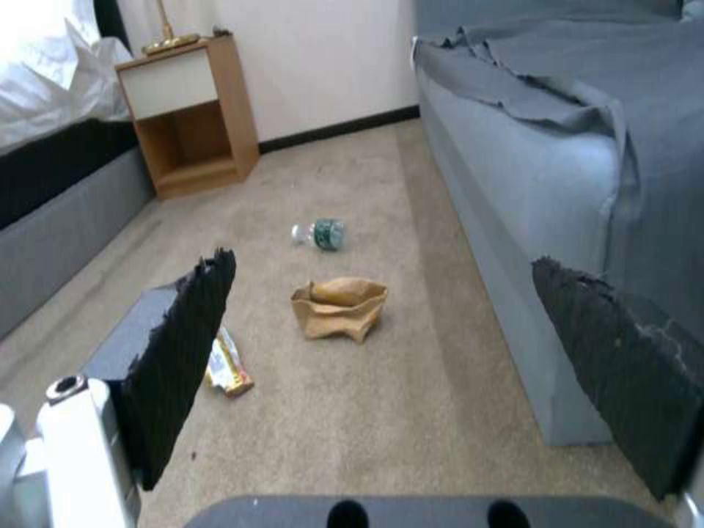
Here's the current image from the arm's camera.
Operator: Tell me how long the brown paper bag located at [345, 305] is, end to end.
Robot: About 6.7 inches
